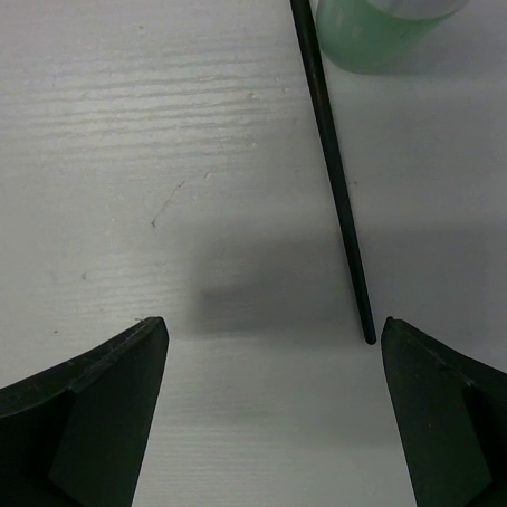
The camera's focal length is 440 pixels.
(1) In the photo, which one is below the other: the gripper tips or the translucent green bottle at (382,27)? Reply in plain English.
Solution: In the photo, the gripper tips are below the translucent green bottle at (382,27).
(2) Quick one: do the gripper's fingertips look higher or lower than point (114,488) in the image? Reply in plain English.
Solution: The gripper's fingertips are higher in the image.
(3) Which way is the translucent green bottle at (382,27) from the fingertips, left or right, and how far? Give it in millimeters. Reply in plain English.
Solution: The sideways correction needed to align the end effector with the translucent green bottle at (382,27) is 23 mm right.
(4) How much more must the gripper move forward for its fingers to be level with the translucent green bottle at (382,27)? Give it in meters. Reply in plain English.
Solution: The along-axis distance from the fingertips to the translucent green bottle at (382,27) works out to 0.014 m.
